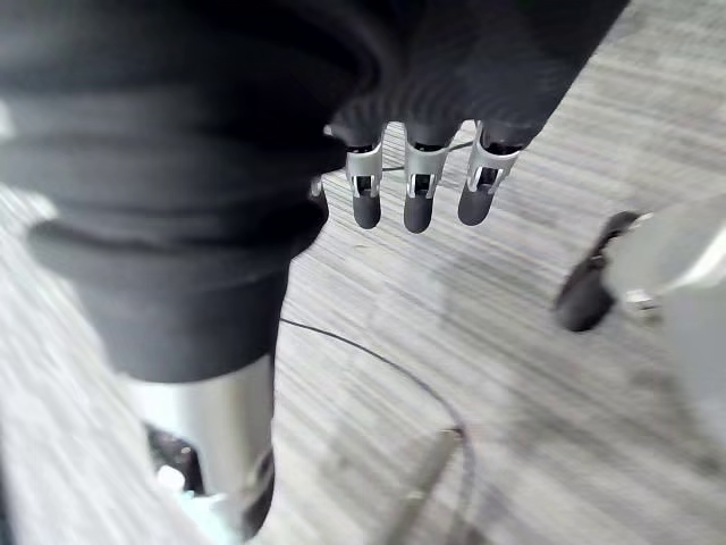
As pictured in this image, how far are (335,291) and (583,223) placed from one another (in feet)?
1.477

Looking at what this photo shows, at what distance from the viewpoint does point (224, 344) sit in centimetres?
6.2

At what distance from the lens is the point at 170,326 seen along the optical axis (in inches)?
2.26

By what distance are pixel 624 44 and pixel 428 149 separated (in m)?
0.581

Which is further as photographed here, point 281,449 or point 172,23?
point 281,449

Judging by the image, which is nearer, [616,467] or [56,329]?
[616,467]

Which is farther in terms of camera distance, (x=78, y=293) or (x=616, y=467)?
(x=616, y=467)

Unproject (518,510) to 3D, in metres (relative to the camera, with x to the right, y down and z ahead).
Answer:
(0.266, 0.361, 0.550)

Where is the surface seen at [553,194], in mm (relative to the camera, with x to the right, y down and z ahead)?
(313, -142, 539)

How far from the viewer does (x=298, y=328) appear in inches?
30.10

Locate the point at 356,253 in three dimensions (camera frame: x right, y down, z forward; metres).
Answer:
(0.007, -0.065, 0.699)

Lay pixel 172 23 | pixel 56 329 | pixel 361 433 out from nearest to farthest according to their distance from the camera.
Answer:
pixel 172 23
pixel 361 433
pixel 56 329

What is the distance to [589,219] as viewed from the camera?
519 mm

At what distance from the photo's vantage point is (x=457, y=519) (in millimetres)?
594

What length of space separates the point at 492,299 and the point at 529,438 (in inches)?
9.00

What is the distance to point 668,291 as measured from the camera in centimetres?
19.5

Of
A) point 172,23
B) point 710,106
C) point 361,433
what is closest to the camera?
point 172,23

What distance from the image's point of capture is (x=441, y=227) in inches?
24.32

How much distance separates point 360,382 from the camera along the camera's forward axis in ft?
2.274

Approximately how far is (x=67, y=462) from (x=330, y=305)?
100.1cm

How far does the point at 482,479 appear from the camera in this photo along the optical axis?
1.892 ft

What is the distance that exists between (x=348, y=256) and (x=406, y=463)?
414 mm

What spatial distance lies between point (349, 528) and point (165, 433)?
778 millimetres
